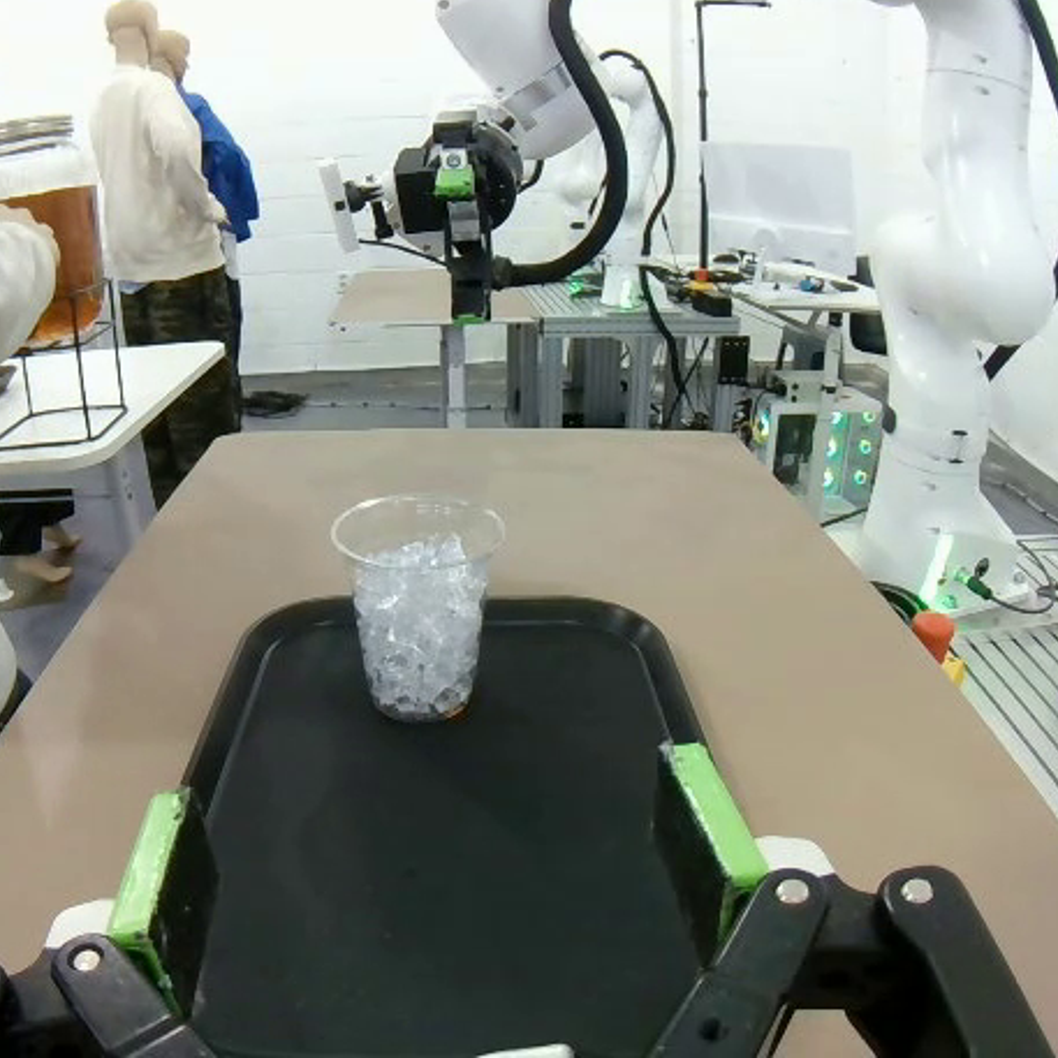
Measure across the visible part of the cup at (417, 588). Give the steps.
True span ≈ 12.6 cm
Endpoints: (417, 496), (417, 721)
Span in the image = 721 - 496 = 225 px
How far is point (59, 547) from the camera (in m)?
2.442
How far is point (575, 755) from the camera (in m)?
0.429
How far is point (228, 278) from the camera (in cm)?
223.4
